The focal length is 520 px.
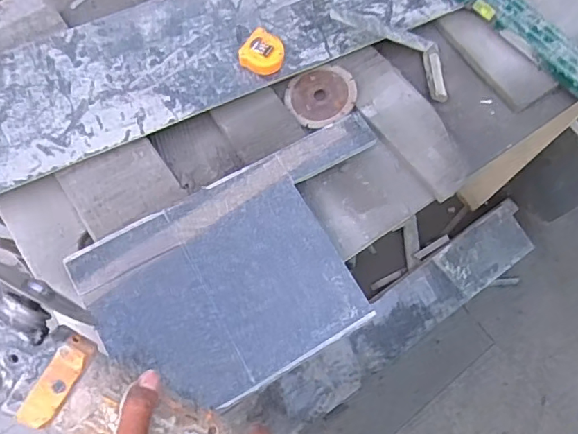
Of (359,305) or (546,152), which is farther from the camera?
(546,152)

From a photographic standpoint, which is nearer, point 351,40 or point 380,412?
point 351,40

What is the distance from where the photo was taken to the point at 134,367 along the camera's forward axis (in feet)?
1.963

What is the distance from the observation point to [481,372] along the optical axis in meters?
1.381

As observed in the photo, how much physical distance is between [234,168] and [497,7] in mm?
465

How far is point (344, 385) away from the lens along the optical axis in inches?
51.67

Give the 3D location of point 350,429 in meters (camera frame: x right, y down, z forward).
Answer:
(0.153, 0.528, 1.294)

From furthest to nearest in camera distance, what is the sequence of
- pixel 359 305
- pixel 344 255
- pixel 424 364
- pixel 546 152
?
pixel 424 364 → pixel 546 152 → pixel 344 255 → pixel 359 305

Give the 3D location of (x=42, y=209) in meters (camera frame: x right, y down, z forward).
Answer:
(-0.330, -0.010, 0.698)

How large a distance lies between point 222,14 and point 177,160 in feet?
0.788

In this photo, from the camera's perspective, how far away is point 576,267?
1475 millimetres

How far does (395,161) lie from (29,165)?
495 millimetres

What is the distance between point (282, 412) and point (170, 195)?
787 millimetres

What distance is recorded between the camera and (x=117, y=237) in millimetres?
654

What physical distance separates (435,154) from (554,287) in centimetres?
95.9

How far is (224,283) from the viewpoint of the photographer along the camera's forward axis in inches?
25.21

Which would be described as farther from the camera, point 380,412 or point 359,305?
point 380,412

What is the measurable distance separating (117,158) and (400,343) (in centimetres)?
92.7

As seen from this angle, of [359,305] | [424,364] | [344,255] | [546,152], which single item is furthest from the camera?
[424,364]

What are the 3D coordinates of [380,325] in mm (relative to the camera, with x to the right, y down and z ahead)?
(237, 282, 1353)

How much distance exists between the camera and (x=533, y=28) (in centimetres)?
78.2

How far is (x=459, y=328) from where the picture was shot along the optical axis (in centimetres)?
139.2

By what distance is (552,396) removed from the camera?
138.0 cm
